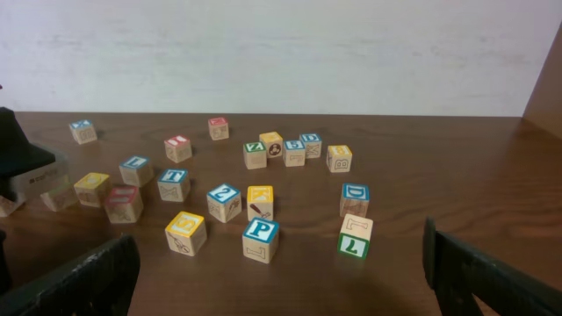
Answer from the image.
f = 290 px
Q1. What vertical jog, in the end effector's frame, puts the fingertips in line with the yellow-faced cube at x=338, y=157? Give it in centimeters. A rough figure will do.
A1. Down 11 centimetres

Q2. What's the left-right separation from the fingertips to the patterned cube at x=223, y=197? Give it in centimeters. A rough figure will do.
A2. Left 7 centimetres

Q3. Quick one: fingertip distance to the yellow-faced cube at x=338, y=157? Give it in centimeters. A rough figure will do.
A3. Approx. 35 centimetres

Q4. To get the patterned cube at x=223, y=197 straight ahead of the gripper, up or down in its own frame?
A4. Down

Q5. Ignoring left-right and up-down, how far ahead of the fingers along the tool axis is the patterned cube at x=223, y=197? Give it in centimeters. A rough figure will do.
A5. Approx. 21 centimetres

